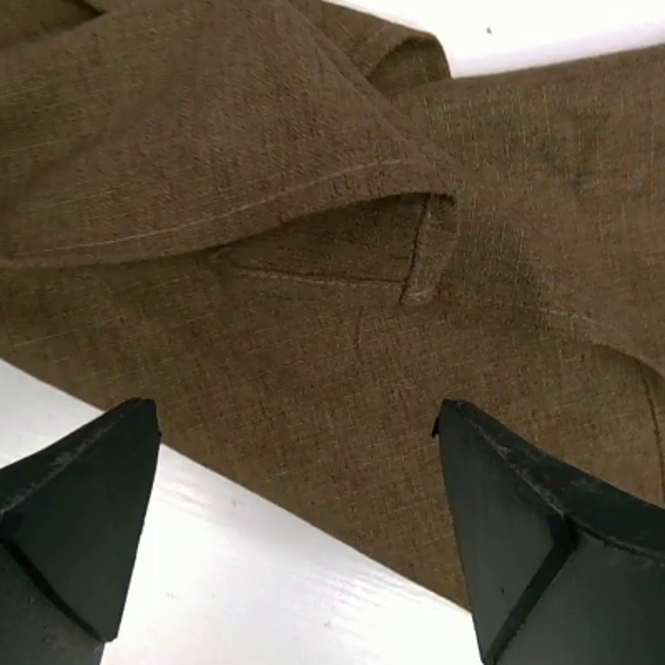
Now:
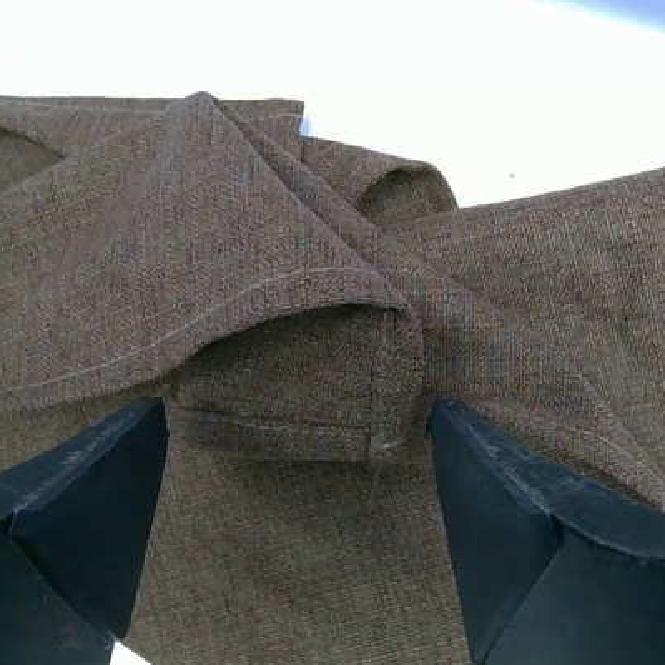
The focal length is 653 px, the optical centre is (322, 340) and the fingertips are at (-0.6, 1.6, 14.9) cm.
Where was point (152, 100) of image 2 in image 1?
out of view
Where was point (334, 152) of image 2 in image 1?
[350, 17]
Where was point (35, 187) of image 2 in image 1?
[78, 47]
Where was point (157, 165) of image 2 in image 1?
[211, 41]
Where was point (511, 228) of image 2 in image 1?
[501, 97]
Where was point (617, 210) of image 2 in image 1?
[584, 86]
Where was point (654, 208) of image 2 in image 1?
[611, 86]
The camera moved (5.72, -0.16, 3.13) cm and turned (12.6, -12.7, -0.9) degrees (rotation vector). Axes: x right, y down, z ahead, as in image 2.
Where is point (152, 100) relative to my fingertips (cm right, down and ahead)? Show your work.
In image 1: out of view, so can't triangulate
Depth by eye ≈ 21.1 cm
Right of the camera = (x - centre x) · depth / focal length = (152 - 322) · 21.1 / 653 = -5.5 cm
Down from the camera = (y - centre y) · depth / focal length = (100 - 340) · 21.1 / 653 = -7.8 cm
From the fingertips = (right, down, depth) - fingertips = (-5.5, -7.8, 21.1) - (-0.6, 1.6, 14.9) = (-4.9, -9.4, 6.2) cm
Would the fingertips close on that exact spot? no
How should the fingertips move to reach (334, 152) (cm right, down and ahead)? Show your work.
In image 1: (350, 17)
Lens distortion: small
With the camera's turn undone = (350, 17) rotated by (-12.6, 12.7, 0.9) degrees = (495, 175)
Parallax in x = 495 - 334 = 161 px
Pixels from centre = 495 - 322 = 173 px
Depth = (focal length · move right - pixels from centre · move ahead) / parallax = (653 · 5.72 - 173 · 3.13) / 161 = (3735.16 - 541.49) / 161 = 3193.67 / 161 = 19.8 cm
Right of the camera = (x - centre x) · depth / focal length = (334 - 322) · 19.8 / 653 = 0.4 cm
Down from the camera = (y - centre y) · depth / focal length = (152 - 340) · 19.8 / 653 = -5.7 cm
From the fingertips = (right, down, depth) - fingertips = (0.4, -5.7, 19.8) - (-0.6, 1.6, 14.9) = (1.0, -7.3, 4.9) cm
Would the fingertips close on that exact spot? no
